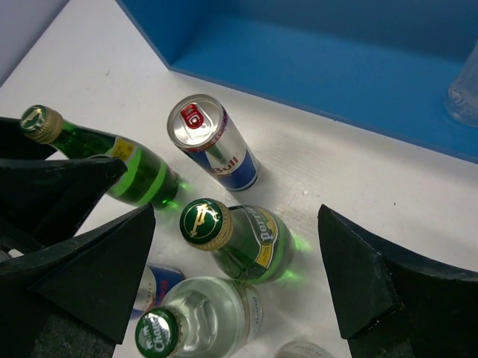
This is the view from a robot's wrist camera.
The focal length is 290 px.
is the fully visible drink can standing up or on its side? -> Standing up
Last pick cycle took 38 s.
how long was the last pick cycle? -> 38 s
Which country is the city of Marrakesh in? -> Marrakesh is in Morocco.
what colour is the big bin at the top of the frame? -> The bin is blue.
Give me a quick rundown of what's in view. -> Several glass bottles and a couple of drink cans sit on a pale tabletop, with black gripper parts coming in from the left and right edges. A large bin runs along the top of the frame, and a clear object is partly visible at the right edge.
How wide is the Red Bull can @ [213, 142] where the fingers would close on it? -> 50 millimeters.
